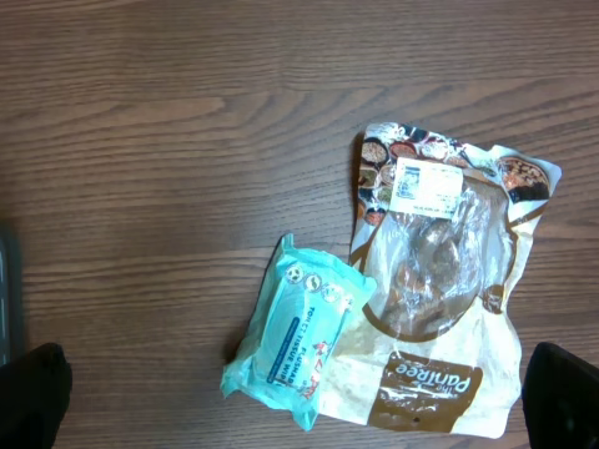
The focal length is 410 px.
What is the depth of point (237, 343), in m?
0.315
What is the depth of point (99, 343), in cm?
31.1
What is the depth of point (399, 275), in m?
0.304
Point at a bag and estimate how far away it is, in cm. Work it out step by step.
Pixel: (315, 288)
Endpoints: (264, 403), (331, 256)
Size in pixels = √((331 − 264)² + (403 − 256)²) = 162 px
Real size ≈ 11.8 cm
Distance = focal length × real size / size in pixels = 410 × 11.8 / 162 = 29.9 cm
